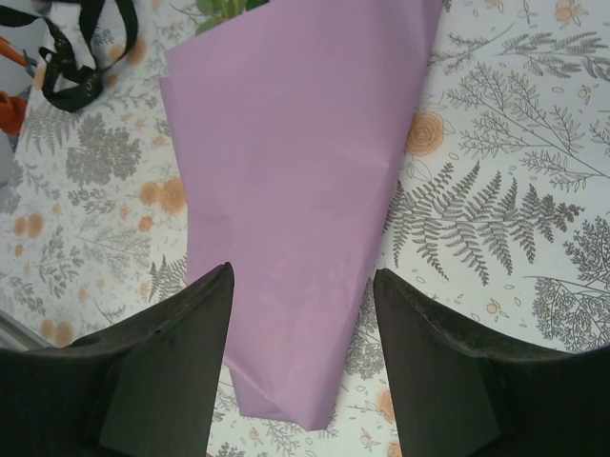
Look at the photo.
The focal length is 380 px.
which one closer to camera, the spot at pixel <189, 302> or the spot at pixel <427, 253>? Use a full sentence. Comparing how far the spot at pixel <189, 302> and the spot at pixel <427, 253> are from the camera, the nearer is the spot at pixel <189, 302>.
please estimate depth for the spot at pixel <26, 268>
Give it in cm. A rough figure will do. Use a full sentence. Along the camera's viewing axis, the spot at pixel <26, 268> is 57 cm out.
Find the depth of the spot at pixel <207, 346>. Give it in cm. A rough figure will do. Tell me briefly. The spot at pixel <207, 346> sits 11 cm from the camera.
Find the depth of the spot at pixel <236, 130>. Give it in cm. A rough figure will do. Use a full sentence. As far as I can tell, the spot at pixel <236, 130> is 37 cm from the camera.
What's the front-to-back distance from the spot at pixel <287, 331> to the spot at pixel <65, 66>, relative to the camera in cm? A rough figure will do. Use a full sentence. Along the optical axis, the spot at pixel <65, 66> is offset behind the spot at pixel <287, 331> by 23 cm.
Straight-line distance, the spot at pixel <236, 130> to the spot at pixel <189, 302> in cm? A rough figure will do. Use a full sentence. The Euclidean distance from the spot at pixel <236, 130> to the spot at pixel <189, 302> measures 29 cm.
